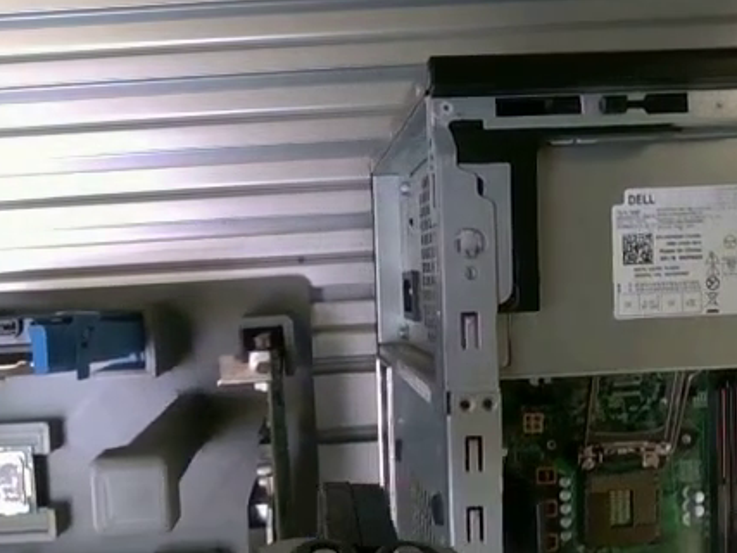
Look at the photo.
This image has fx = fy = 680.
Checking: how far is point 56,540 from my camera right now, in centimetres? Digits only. 35.2
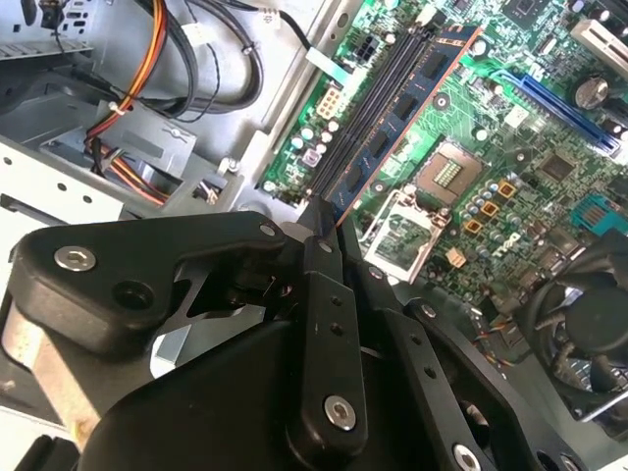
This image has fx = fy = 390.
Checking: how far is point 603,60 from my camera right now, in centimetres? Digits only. 24.7
